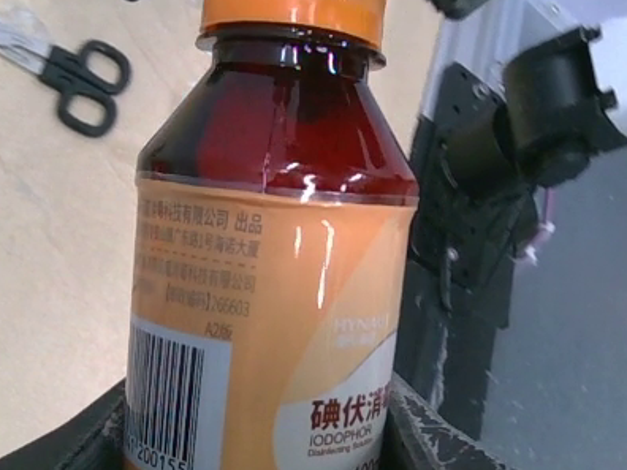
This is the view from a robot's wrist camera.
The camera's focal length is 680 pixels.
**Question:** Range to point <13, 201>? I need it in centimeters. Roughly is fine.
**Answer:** Approximately 36 cm

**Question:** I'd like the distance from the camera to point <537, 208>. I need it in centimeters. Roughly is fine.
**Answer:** Approximately 61 cm

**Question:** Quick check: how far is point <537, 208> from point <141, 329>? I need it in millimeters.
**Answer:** Approximately 557 mm

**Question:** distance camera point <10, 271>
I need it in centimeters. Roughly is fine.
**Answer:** Approximately 34 cm

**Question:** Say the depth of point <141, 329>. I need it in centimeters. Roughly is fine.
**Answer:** Approximately 10 cm

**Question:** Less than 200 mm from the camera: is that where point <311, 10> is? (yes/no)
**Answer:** Yes

